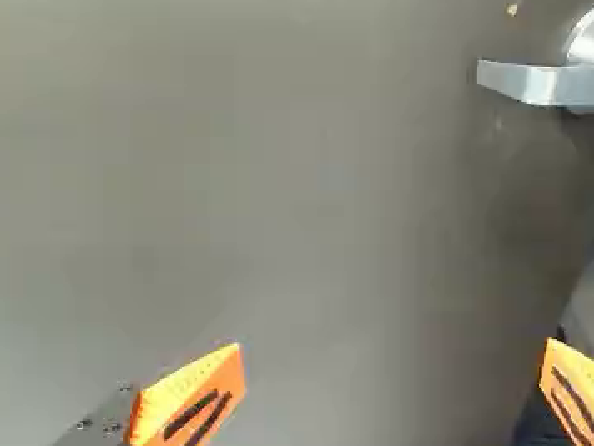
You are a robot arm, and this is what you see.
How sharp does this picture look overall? Rather soft and low in detail
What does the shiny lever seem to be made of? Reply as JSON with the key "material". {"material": "metal"}
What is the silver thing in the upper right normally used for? It is normally gripped and turned to open a door.
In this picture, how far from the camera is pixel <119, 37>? 264 mm
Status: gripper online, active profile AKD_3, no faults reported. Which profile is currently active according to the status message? AKD_3
